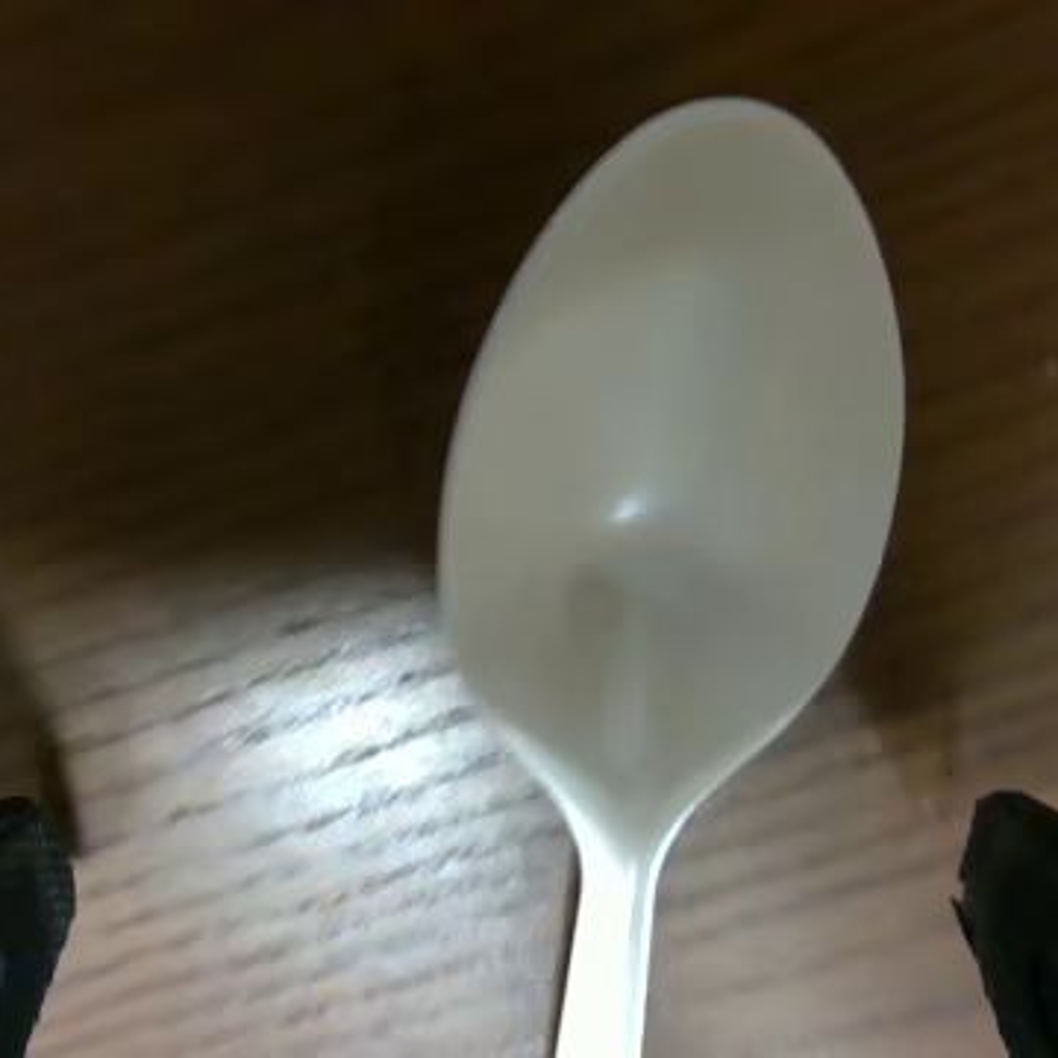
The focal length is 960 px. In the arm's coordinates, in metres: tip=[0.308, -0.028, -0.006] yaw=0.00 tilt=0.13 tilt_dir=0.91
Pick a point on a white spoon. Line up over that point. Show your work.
White spoon: pixel (677, 439)
Where the gripper would land: (489, 828)
Gap right in the picture ~ 0.016 m
Gap up in the picture ~ 0.043 m
Picture right, in the arm's axes = (cos(yaw), sin(yaw)) = (cos(0.00), sin(0.00)) = (1.000, 0.000)
Picture up, in the arm's axes = (-sin(yaw), cos(yaw)) = (0.000, 1.000)
Move = gap right * picture right + gap up * picture up = 0.016 * (1.000, 0.000) + 0.043 * (0.000, 1.000) = (0.016, 0.043) m
Target = tip + move = (0.308, -0.028) + (0.016, 0.043) = (0.324, 0.015) m
Length of the move = sqrt(0.016**2 + 0.043**2) = 0.046 m
Lined up already (within 0.02 m)? 0.046 >= 0.02, so no
